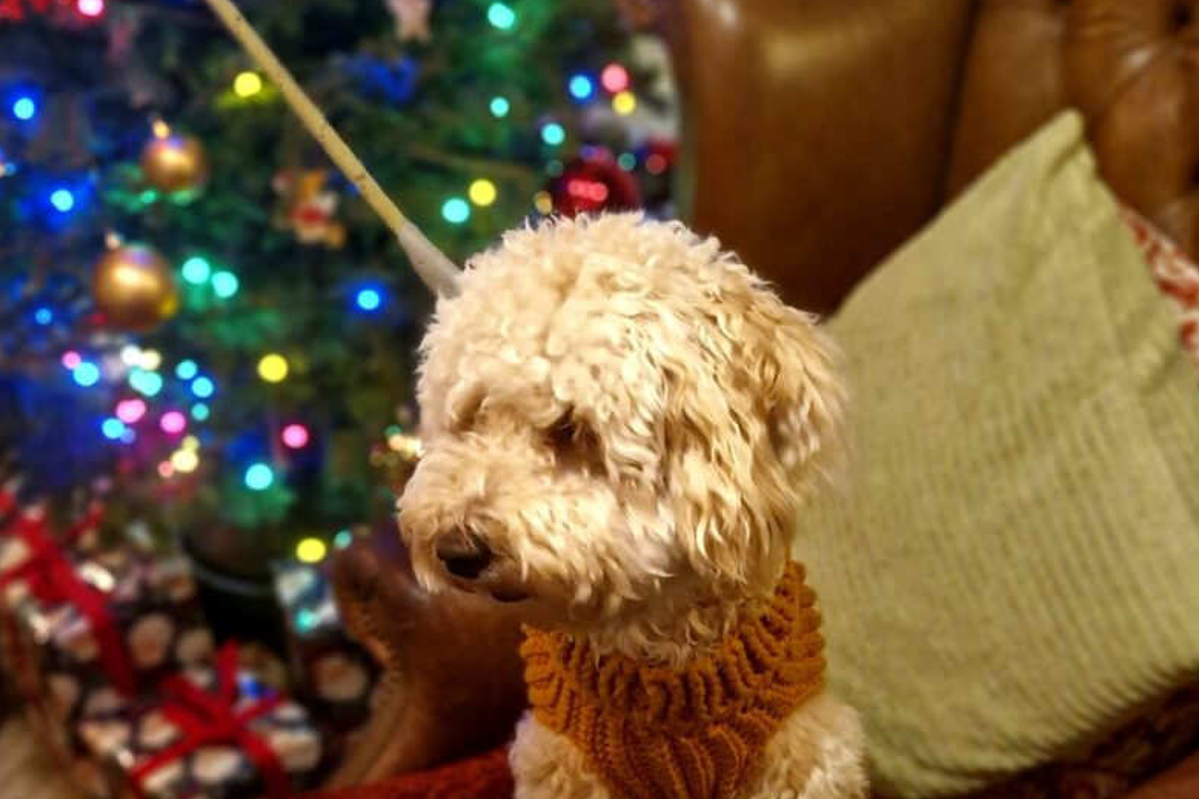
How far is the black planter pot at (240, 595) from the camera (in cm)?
217.0
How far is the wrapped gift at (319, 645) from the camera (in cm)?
182.4
